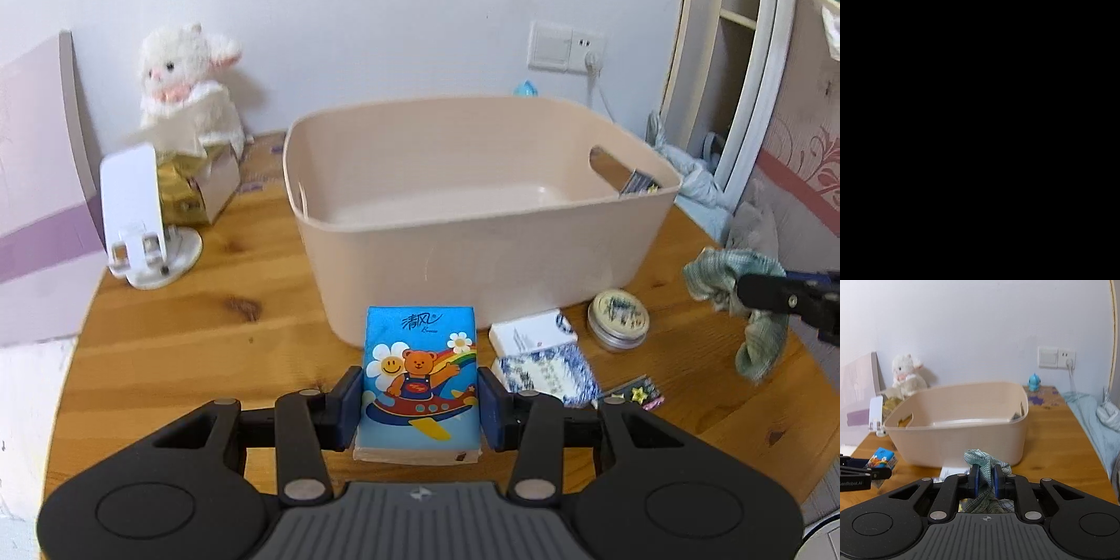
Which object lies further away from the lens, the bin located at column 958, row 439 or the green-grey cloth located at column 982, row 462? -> the bin
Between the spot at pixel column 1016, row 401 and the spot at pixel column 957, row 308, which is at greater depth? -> the spot at pixel column 957, row 308
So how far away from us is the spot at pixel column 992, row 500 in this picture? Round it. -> 0.12 m
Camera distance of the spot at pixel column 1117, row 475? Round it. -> 0.32 m
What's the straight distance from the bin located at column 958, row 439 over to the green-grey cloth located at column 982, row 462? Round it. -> 0.14 m
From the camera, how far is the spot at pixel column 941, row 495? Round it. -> 0.07 m
